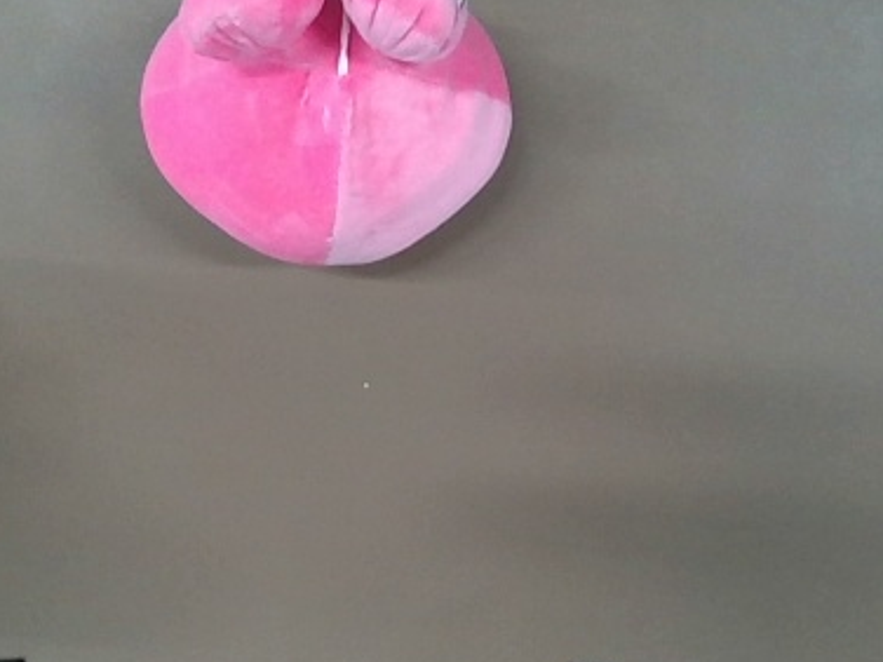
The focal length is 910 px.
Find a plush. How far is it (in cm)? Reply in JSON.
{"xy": [327, 109], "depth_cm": 39.1}
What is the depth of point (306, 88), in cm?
39.1
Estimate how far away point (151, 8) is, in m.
0.52
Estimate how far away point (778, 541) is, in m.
0.58
